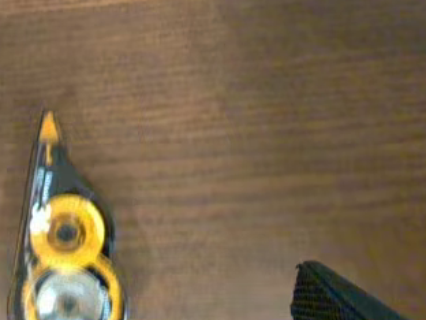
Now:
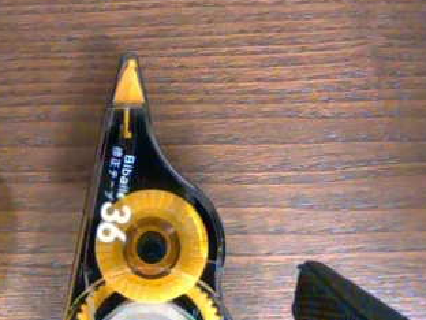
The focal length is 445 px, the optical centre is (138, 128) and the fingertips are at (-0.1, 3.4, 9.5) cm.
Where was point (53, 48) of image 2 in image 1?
[4, 107]
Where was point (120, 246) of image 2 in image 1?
[46, 233]
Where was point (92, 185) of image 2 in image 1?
[27, 194]
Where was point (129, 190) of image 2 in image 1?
[49, 195]
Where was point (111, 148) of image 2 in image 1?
[38, 169]
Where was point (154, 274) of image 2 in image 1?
[69, 251]
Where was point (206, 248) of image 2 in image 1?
[103, 232]
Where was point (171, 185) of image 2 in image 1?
[77, 191]
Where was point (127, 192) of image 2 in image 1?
[49, 196]
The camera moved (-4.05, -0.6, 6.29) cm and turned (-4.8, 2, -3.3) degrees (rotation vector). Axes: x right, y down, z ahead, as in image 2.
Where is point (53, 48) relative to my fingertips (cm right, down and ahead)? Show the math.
In image 1: (4, 107)
Lens distortion: small
With the camera's turn undone = (4, 107) rotated by (4.8, -2, 3.3) degrees = (-12, 61)
Disparity in x = -12 - 53 = -65 px
Pixels from centre = -12 - 138 = -150 px
Depth = (focal length × move right - pixels from centre × move ahead) / disparity = (445 × (-4.05) - (-150) × 6.29) / (-65) = (-1802.25 - (-943.5)) / (-65) = -858.75 / (-65) = 13.2 cm
Right of the camera = (x - centre x) × depth / focal length = (53 - 138) × 13.2 / 445 = -2.5 cm
Down from the camera = (y - centre y) × depth / focal length = (48 - 128) × 13.2 / 445 = -2.4 cm
Offset = (right, down, depth) - fingertips = (-2.5, -2.4, 13.2) - (-0.1, 3.4, 9.5) = (-2.4, -5.8, 3.7) cm
Between the fingers? no
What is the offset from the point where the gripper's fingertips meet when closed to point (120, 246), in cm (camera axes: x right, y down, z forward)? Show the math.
In image 1: (46, 233)
Lens distortion: small
With the camera's turn undone = (46, 233) rotated by (4.8, -2, 3.3) degrees = (26, 189)
Disparity in x = 26 - 120 = -94 px
Pixels from centre = 26 - 138 = -112 px
Depth = (focal length × move right - pixels from centre × move ahead) / disparity = (445 × (-4.05) - (-112) × 6.29) / (-94) = (-1802.25 - (-704.48)) / (-94) = -1097.77 / (-94) = 11.7 cm
Right of the camera = (x - centre x) × depth / focal length = (120 - 138) × 11.7 / 445 = -0.5 cm
Down from the camera = (y - centre y) × depth / focal length = (246 - 128) × 11.7 / 445 = 3.1 cm
Offset = (right, down, depth) - fingertips = (-0.5, 3.1, 11.7) - (-0.1, 3.4, 9.5) = (-0.4, -0.3, 2.2) cm
Between the fingers? no
